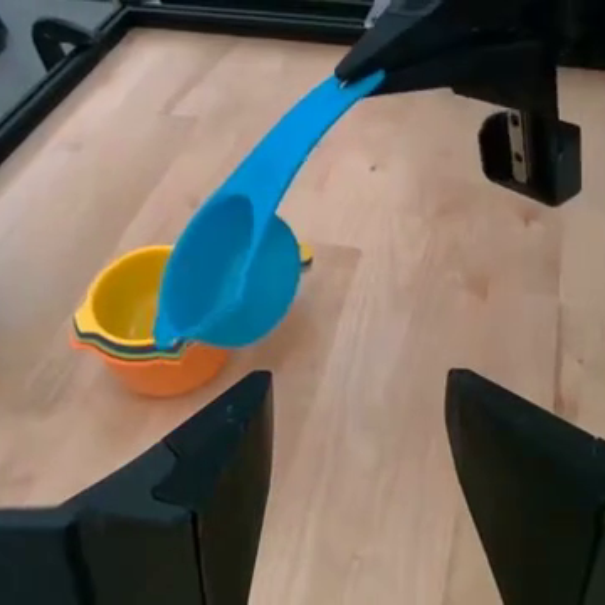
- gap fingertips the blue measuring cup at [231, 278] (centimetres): 12
